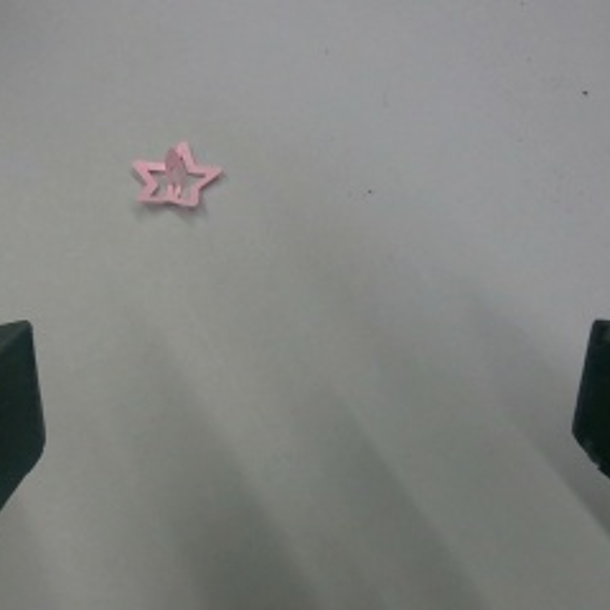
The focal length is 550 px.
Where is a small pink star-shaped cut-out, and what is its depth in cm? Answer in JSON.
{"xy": [186, 176], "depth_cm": 18.2}
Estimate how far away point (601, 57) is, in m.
0.206
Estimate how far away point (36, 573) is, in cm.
12.9
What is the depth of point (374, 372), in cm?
15.0
